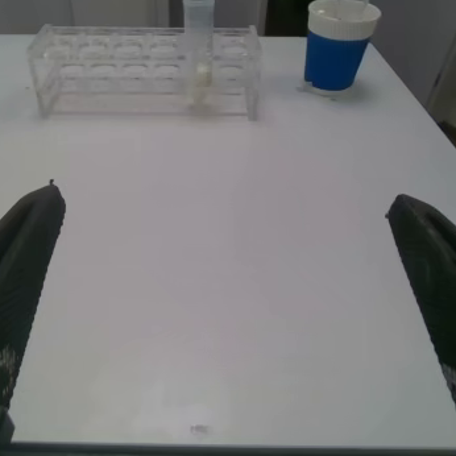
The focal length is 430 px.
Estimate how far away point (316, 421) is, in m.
0.24
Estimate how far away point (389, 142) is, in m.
0.44
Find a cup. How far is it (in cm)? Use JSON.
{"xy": [344, 16], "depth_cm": 48.4}
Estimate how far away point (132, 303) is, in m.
0.29
